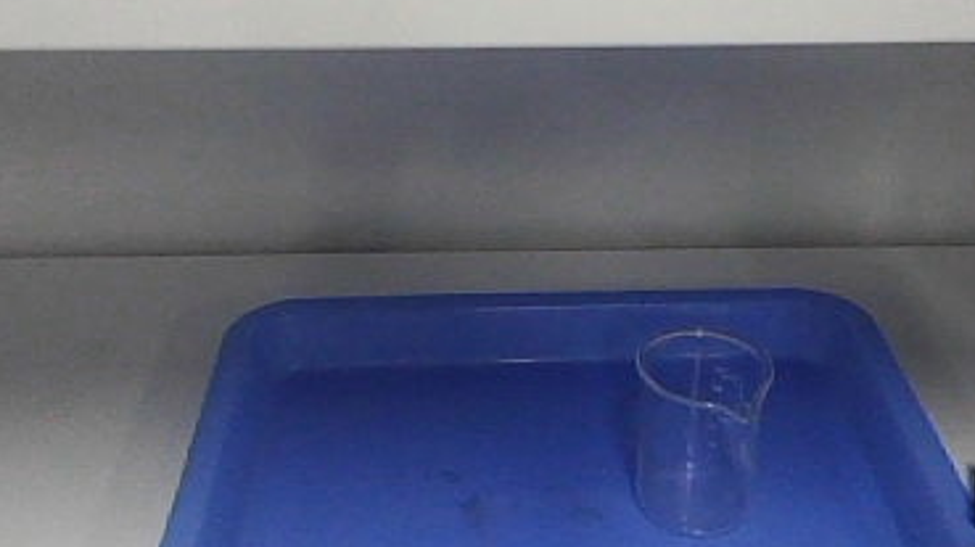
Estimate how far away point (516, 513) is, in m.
0.576
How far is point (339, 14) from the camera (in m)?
0.361
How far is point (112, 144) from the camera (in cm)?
76.8
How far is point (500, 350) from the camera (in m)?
0.678
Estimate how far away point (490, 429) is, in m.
0.635
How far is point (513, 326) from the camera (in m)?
0.678
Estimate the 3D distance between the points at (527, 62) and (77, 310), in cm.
29.3
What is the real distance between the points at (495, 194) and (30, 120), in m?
0.278
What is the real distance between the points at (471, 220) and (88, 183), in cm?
23.2
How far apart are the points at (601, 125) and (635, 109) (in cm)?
2.3
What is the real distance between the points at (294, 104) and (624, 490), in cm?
31.4
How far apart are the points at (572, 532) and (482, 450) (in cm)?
7.3
